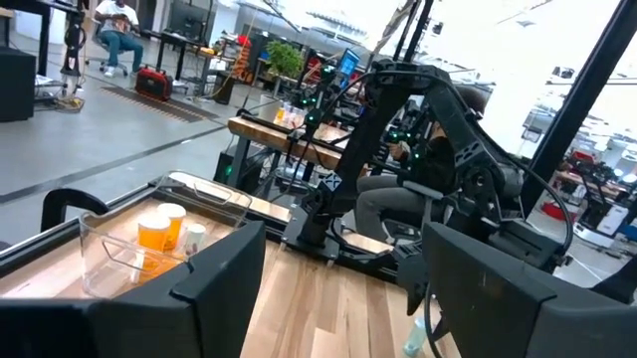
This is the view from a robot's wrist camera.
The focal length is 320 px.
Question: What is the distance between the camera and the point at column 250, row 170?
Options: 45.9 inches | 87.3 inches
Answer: 87.3 inches

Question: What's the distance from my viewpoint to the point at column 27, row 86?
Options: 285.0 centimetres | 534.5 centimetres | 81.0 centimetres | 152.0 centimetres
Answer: 285.0 centimetres

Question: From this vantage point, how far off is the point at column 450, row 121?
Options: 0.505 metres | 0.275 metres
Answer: 0.505 metres

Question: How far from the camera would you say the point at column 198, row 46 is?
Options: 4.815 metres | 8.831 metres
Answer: 4.815 metres

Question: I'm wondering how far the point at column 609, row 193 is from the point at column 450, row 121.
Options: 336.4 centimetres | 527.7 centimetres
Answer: 527.7 centimetres

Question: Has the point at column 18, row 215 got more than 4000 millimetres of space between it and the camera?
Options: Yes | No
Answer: No

